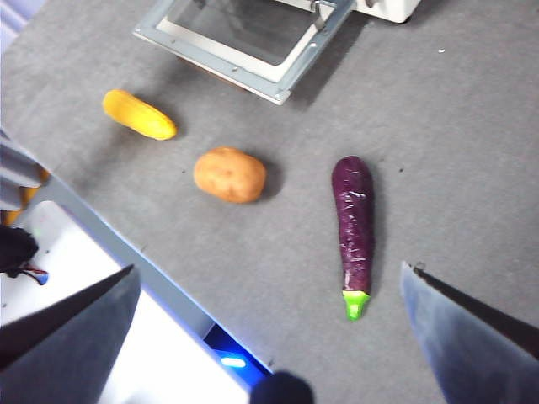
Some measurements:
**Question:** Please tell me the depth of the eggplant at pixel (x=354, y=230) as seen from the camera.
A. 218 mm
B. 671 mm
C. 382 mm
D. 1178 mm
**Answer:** C

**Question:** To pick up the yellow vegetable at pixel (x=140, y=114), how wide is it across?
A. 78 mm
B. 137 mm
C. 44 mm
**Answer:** C

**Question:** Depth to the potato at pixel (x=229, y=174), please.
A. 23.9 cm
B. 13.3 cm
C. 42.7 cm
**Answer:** C

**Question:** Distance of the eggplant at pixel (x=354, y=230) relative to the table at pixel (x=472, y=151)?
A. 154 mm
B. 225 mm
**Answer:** A

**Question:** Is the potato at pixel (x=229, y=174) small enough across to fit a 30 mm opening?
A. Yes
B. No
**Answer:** B

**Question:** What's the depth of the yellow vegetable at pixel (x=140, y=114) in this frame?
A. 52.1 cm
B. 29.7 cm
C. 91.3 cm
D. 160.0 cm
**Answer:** A

